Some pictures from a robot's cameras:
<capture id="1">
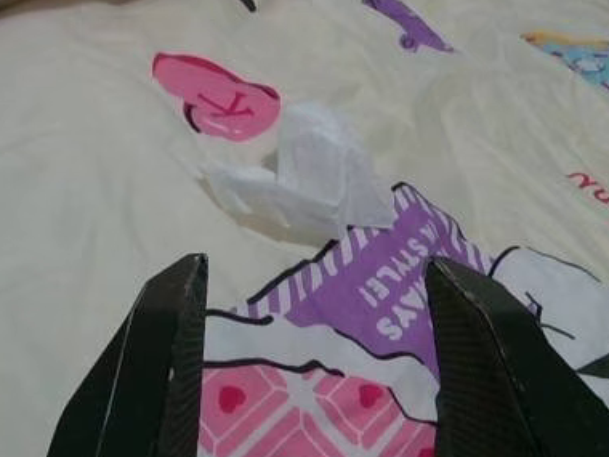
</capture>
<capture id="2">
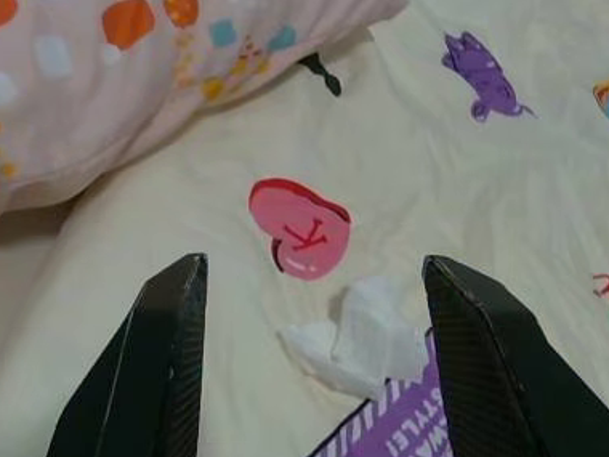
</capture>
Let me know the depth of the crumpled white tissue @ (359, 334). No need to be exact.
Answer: 360 mm
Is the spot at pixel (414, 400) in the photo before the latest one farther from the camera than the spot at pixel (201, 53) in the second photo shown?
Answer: no
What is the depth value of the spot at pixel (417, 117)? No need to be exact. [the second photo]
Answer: 529 mm
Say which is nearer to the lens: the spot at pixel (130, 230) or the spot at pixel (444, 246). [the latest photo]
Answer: the spot at pixel (130, 230)
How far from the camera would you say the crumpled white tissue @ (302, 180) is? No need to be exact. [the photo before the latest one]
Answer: 267 mm
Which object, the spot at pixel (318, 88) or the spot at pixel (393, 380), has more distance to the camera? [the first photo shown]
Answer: the spot at pixel (318, 88)
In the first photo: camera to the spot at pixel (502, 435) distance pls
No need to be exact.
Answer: 81 mm
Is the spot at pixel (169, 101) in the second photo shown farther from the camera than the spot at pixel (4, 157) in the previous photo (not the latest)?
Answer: yes
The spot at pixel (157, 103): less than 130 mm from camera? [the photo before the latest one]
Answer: no
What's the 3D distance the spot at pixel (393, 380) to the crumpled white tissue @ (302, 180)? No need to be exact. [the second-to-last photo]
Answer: 89 mm
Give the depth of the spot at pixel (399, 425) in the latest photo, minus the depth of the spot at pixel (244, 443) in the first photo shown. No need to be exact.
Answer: 169 mm
